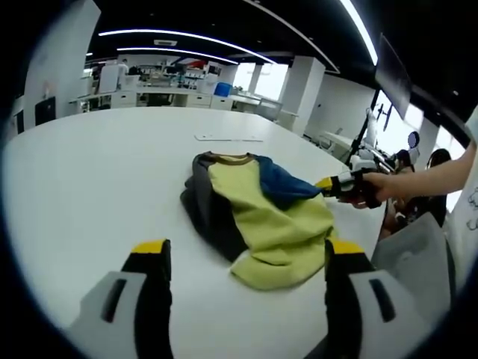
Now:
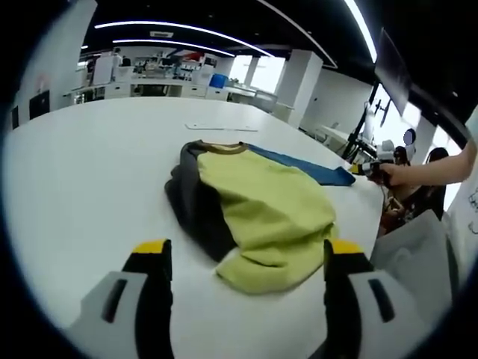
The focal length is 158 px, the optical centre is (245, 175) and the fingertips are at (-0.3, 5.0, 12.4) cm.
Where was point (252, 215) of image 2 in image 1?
[260, 221]
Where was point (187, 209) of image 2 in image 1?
[204, 217]
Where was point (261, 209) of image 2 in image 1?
[268, 215]
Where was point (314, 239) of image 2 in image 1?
[317, 242]
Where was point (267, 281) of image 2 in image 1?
[275, 278]
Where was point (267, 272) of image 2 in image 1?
[275, 271]
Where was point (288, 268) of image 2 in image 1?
[294, 267]
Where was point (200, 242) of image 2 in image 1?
[215, 245]
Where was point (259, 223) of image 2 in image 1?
[267, 227]
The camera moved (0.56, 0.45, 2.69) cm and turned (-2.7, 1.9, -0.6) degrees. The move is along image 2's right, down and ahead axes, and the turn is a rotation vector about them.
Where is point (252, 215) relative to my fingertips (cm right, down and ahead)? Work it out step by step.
In image 1: (260, 221)
Lens distortion: small
Corrected for the turn = (260, 221) rotated by (2.7, -1.9, 0.6) degrees = (254, 213)
Disparity in x = 254 − 252 = 2 px, too small to triangulate
Depth ≈ 20.7 cm
Right of the camera ≈ 0.8 cm
Down from the camera ≈ 5.5 cm
Offset = (right, down, depth) − fingertips = (0.8, 5.5, 20.7) − (-0.3, 5.0, 12.4) = (1.1, 0.5, 8.3) cm
Is that point where the fingertips would close? no
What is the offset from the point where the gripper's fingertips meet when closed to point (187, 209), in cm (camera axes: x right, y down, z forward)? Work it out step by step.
In image 1: (204, 217)
Lens distortion: too large to triangulate
Depth ≈ 17.8 cm
Right of the camera ≈ -7.0 cm
Down from the camera ≈ 4.2 cm
Offset = (right, down, depth) − fingertips = (-7.0, 4.2, 17.8) − (-0.3, 5.0, 12.4) = (-6.7, -0.8, 5.4) cm
Is that point where the fingertips would close? no
